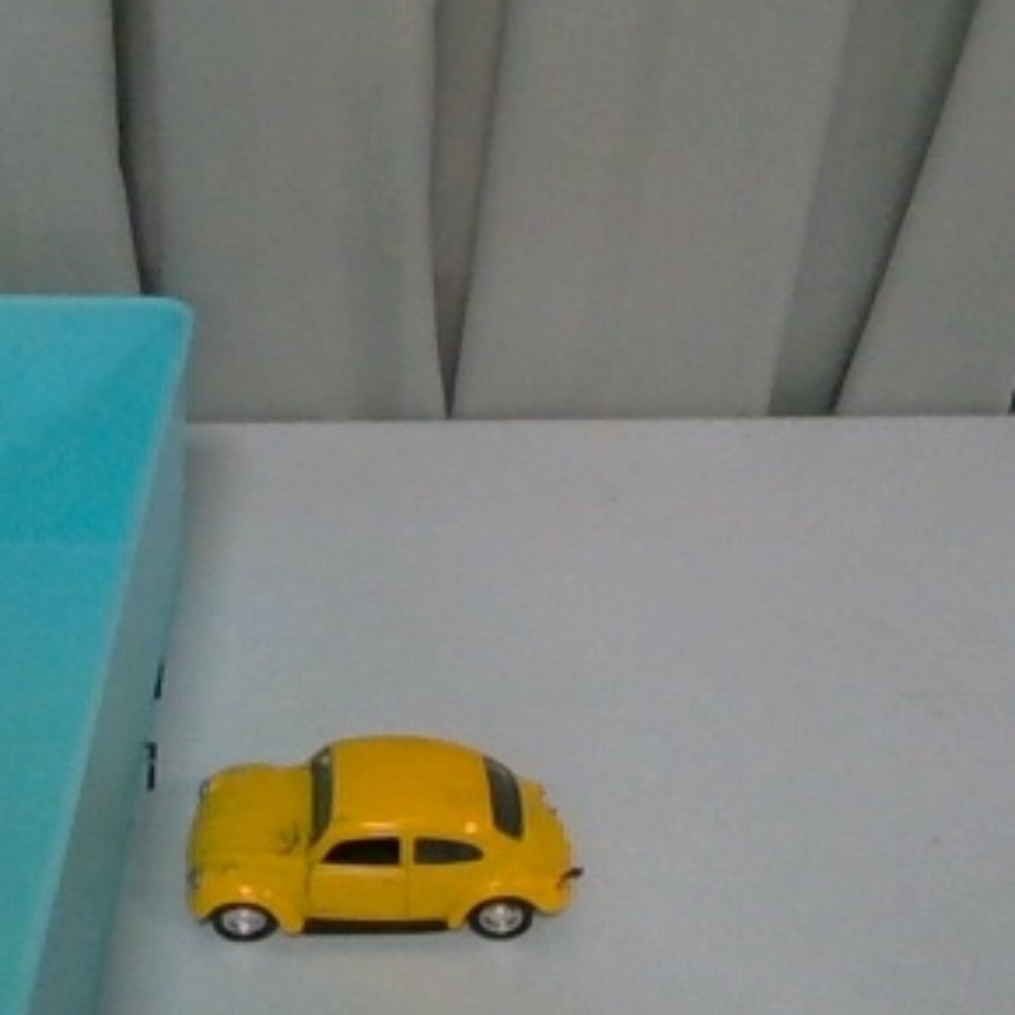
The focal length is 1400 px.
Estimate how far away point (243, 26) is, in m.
0.48
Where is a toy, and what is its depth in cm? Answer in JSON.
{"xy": [400, 831], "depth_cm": 35.5}
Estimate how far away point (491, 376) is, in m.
0.57
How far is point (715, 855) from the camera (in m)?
0.40
